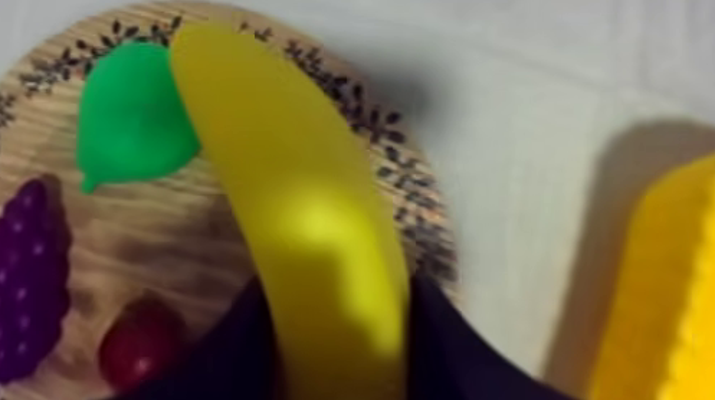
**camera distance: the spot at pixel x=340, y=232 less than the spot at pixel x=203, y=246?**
Yep.

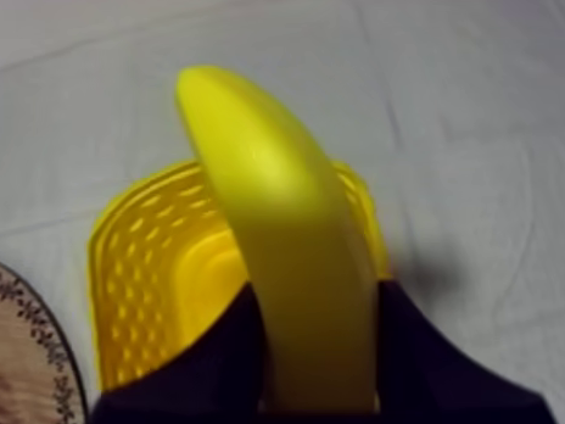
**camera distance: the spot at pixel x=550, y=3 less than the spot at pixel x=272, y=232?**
Nope.

